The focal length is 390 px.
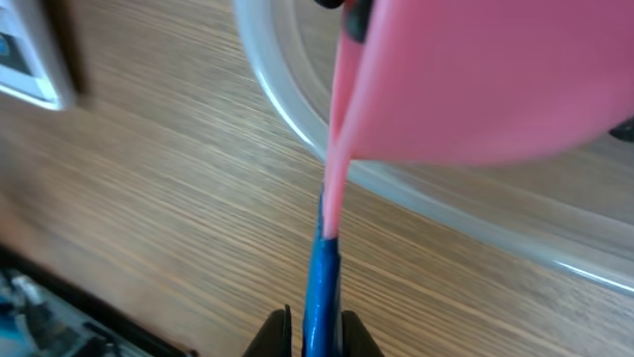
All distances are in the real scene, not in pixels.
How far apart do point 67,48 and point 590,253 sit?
11.18 inches

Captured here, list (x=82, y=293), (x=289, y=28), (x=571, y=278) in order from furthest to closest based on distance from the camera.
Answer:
(x=82, y=293) > (x=571, y=278) > (x=289, y=28)

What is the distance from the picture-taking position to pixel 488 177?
15.1 cm

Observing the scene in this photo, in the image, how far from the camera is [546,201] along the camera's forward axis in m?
0.145

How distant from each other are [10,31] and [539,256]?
0.284 m

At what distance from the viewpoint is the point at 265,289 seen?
10.27 inches

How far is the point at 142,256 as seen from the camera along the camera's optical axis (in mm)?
318

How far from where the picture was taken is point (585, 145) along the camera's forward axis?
12.9 cm

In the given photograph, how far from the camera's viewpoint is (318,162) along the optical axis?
0.185 metres

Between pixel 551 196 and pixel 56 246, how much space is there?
441 millimetres

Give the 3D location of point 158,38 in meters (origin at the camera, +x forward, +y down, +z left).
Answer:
(0.191, -0.069, 0.078)

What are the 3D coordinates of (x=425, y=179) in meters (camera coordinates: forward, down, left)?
(0.164, 0.001, -0.046)

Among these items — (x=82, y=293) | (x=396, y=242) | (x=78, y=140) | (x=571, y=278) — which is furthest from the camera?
(x=82, y=293)

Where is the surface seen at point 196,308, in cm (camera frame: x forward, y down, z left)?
(32.3, 11.0, 10.2)

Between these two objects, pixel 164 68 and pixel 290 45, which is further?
pixel 164 68

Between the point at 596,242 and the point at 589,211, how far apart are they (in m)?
0.014

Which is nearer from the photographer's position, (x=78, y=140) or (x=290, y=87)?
(x=290, y=87)

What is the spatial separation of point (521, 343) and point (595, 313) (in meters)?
0.039

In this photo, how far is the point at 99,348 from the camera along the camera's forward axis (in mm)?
411

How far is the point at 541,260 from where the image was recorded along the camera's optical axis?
15.8cm

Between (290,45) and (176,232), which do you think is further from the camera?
(176,232)

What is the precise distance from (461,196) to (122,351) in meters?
0.405

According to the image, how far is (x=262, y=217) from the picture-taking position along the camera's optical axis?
0.224 meters
